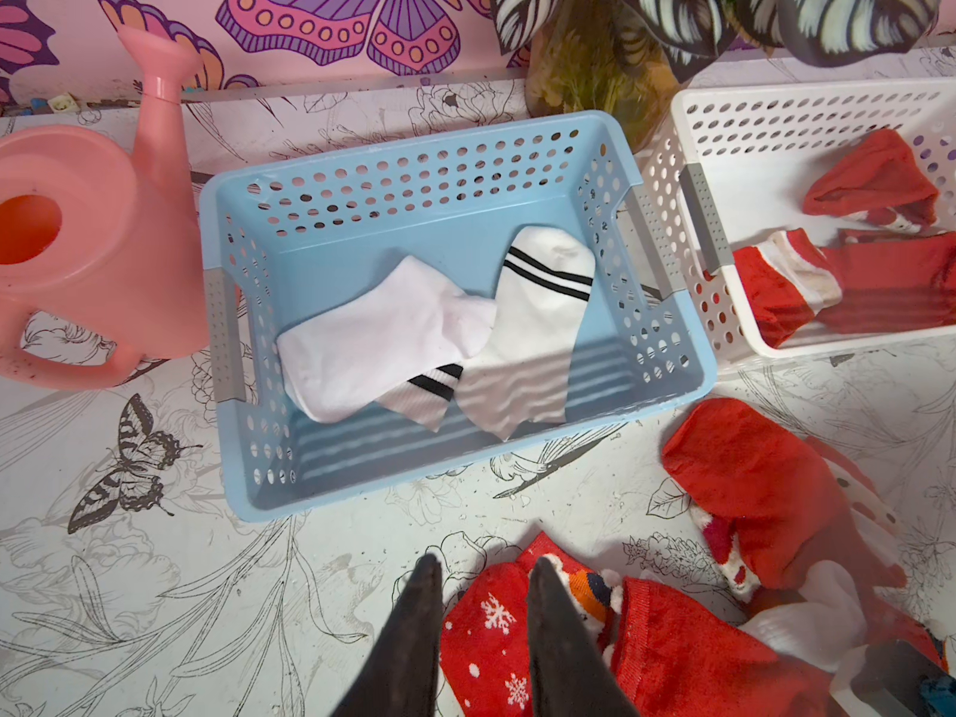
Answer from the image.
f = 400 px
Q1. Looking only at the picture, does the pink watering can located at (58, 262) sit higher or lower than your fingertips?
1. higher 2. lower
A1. 1.

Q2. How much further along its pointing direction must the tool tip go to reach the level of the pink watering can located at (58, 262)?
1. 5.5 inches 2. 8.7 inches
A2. 1.

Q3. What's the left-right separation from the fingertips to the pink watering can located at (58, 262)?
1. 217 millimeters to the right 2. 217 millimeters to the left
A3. 2.

